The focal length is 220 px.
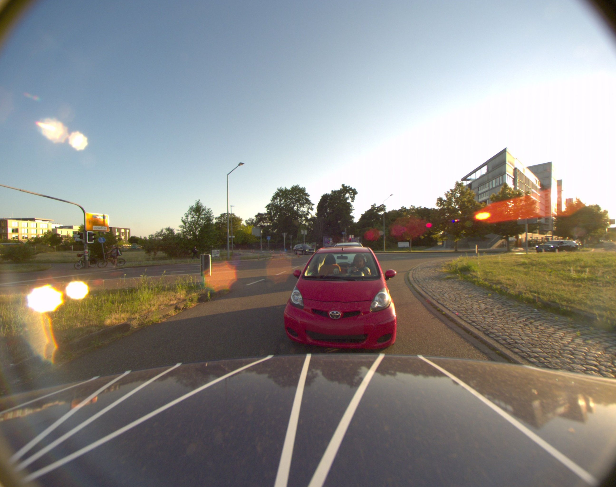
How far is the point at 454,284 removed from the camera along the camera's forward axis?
7545 mm

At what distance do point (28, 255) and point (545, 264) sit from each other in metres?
46.2

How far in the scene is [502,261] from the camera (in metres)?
13.0

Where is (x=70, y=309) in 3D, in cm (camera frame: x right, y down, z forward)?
(-567, 152, 514)

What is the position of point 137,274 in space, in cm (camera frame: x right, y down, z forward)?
(-1140, 185, 1432)

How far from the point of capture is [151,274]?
1387cm

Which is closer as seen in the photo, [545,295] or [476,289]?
[545,295]

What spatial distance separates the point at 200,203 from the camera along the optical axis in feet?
97.6

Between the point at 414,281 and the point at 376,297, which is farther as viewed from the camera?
the point at 414,281

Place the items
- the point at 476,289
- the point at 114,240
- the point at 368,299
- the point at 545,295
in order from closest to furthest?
the point at 368,299
the point at 545,295
the point at 476,289
the point at 114,240

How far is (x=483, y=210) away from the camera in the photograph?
4013 centimetres

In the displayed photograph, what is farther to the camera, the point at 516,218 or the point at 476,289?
the point at 516,218

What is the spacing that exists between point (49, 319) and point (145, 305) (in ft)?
5.30

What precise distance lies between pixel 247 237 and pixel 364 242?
40.4 m

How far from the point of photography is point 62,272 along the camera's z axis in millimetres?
17267

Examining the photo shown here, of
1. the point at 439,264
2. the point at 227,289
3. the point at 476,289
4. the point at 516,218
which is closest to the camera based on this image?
the point at 476,289

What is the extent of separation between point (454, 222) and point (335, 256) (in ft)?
140

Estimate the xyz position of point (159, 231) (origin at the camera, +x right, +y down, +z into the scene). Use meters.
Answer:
(-18.18, -1.69, 26.26)

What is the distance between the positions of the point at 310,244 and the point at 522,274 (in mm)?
46024

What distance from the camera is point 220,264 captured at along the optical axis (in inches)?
789

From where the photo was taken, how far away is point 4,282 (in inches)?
474

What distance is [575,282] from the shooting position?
6.52 meters

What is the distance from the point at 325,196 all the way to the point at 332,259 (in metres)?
52.5
